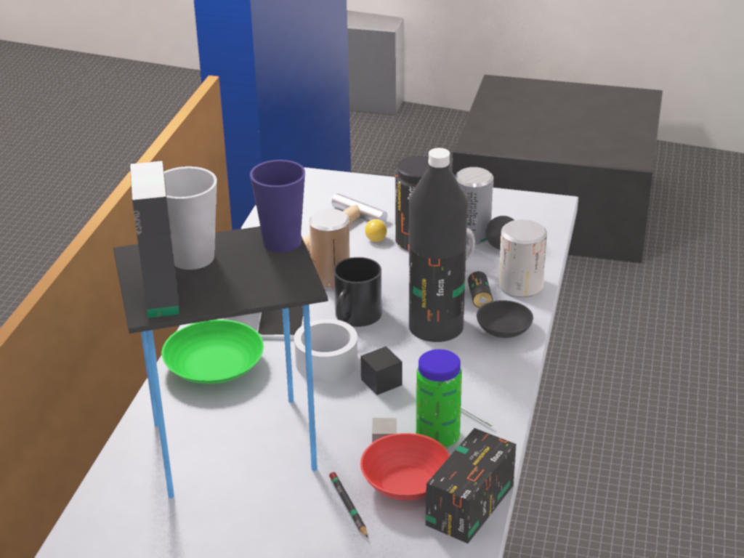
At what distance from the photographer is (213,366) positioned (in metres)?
1.95

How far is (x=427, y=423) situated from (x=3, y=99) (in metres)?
3.53

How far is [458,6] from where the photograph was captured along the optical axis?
451.6cm

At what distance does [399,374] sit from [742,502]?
1417mm

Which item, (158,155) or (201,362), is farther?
(158,155)

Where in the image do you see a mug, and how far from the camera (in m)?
(357, 291), 2.005 m

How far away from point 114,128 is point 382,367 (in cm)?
299.8

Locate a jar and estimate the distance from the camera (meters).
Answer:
[439, 396], 1.737 meters

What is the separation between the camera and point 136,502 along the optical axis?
5.623ft

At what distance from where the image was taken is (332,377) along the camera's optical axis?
6.306ft

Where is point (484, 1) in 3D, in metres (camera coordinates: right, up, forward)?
(0.395, 0.969, 4.469)

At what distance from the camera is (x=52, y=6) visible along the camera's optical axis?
5152mm

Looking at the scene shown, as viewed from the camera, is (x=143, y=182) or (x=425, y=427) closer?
(x=143, y=182)

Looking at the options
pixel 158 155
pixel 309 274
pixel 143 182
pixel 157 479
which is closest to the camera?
pixel 143 182

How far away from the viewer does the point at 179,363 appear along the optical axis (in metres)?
1.95

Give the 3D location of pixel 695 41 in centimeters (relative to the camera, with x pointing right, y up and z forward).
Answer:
(108.2, 79.5, 427.2)

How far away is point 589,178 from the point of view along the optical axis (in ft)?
12.24

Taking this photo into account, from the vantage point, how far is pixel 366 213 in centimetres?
230.1

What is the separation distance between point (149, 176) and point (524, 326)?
745 mm
